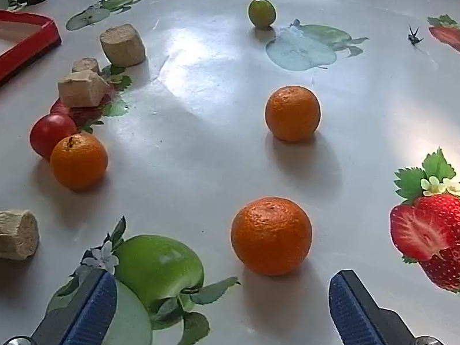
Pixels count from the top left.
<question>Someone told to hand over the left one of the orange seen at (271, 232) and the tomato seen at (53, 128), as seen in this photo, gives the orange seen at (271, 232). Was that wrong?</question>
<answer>Yes.</answer>
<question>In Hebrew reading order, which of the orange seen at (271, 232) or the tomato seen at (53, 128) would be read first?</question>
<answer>The orange.</answer>
